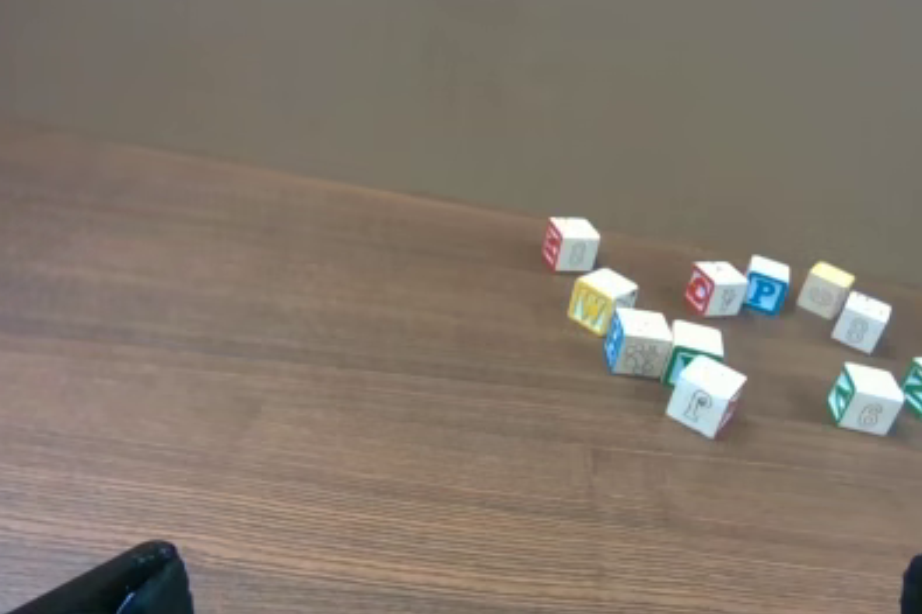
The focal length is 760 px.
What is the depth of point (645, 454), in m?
0.391
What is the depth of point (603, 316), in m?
0.479
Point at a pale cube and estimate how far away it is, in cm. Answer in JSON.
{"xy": [640, 337], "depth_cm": 44.0}
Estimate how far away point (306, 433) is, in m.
0.352
